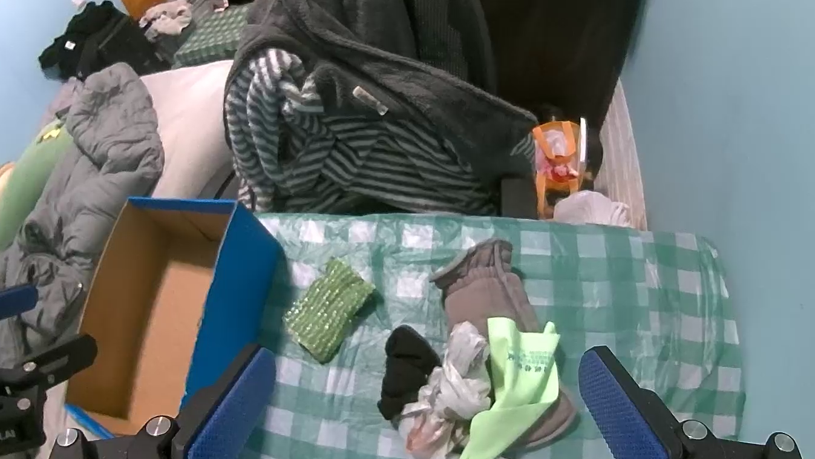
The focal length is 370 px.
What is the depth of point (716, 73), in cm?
42.0
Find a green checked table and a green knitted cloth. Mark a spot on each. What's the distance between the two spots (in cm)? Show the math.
Green checked table: at (623, 289), depth ≈ 38.9 cm
Green knitted cloth: at (330, 308), depth ≈ 40.3 cm
Difference in the image plane ≈ 33.7 cm
Depth difference = 40.3 − 38.9 = 1.4 cm
Straight-line distance = √(difference in the image plane² + depth difference²) = √(33.7² + 1.4²) = 33.7 cm
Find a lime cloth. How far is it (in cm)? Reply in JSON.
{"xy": [517, 386], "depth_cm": 30.7}
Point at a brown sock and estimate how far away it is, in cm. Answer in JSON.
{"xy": [490, 286], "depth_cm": 35.6}
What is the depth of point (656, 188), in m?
0.687
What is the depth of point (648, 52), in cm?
70.2
